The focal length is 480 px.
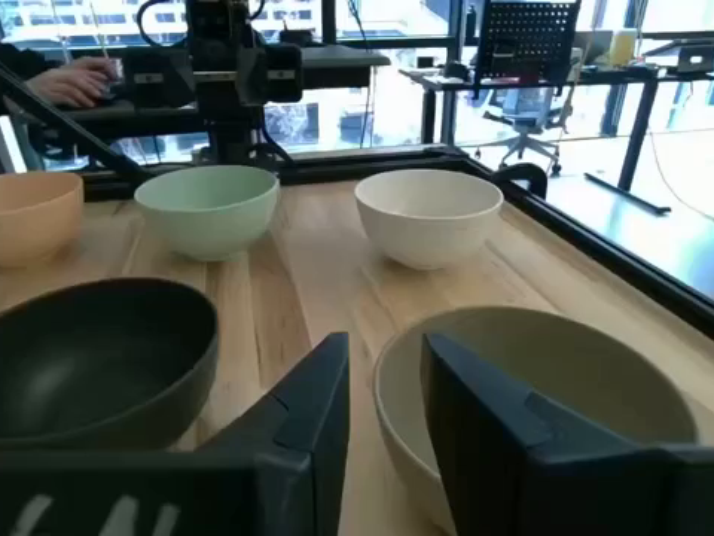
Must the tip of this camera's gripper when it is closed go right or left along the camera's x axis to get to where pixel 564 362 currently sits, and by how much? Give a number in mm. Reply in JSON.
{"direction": "right", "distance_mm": 117}

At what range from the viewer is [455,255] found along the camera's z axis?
47.6 centimetres

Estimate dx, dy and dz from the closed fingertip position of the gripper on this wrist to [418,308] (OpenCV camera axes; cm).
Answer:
(4.8, 1.8, 33.1)

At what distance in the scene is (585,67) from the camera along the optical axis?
100.86 inches

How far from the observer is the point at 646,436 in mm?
242

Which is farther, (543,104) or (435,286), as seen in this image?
(543,104)

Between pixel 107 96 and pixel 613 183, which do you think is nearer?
pixel 107 96

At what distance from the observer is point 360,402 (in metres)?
0.335

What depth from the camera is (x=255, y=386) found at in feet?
1.141

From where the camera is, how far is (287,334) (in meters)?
0.403

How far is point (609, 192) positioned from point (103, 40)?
3592 millimetres

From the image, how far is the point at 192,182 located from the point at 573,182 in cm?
341.7

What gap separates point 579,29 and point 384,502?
9.322ft

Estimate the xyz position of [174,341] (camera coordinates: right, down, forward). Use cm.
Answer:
(-13.0, 5.3, 34.1)

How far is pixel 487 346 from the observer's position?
1.011ft

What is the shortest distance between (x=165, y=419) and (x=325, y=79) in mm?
980

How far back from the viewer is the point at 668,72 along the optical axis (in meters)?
2.643

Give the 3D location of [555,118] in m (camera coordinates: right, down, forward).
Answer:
(1.505, -1.134, 3.689)

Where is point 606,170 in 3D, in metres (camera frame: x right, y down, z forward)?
(1.839, -0.720, 3.598)

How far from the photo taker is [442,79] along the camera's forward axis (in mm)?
2489

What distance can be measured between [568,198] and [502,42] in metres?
1.306

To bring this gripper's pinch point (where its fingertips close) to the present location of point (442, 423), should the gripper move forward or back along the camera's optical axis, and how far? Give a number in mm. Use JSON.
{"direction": "back", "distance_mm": 20}

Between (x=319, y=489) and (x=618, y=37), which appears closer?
(x=319, y=489)

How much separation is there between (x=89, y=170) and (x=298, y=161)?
1.108ft

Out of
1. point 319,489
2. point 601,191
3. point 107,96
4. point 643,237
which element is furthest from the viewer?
point 601,191

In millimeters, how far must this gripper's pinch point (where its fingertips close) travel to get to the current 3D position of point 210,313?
219

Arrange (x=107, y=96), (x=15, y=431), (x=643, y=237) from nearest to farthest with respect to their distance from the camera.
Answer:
1. (x=15, y=431)
2. (x=107, y=96)
3. (x=643, y=237)
